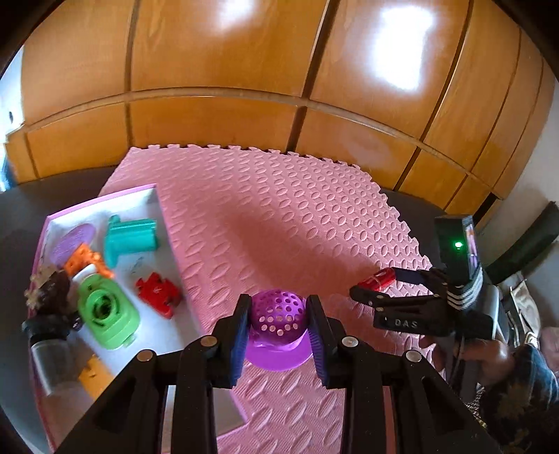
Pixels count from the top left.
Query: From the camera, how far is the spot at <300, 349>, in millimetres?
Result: 124 millimeters
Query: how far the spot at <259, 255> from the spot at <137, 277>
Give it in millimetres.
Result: 144 millimeters
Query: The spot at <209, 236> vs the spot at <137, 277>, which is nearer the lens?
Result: the spot at <137, 277>
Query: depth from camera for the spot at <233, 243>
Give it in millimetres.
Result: 259 millimeters
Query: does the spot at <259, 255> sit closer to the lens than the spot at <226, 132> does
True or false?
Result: true
